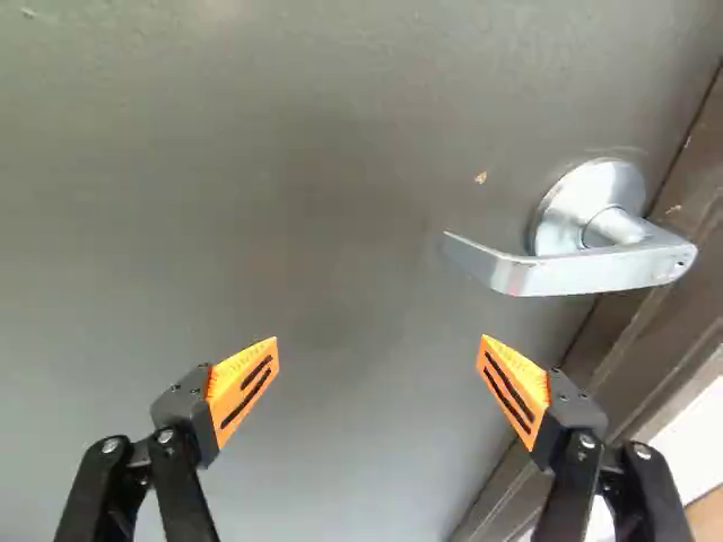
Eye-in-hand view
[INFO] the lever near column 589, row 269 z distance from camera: 14.3 centimetres.
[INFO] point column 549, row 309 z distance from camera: 25.6 centimetres.
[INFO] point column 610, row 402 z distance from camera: 26.3 centimetres.
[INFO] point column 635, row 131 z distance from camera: 17.5 centimetres.
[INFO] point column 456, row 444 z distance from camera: 37.5 centimetres.
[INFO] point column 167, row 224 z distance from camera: 15.9 centimetres.
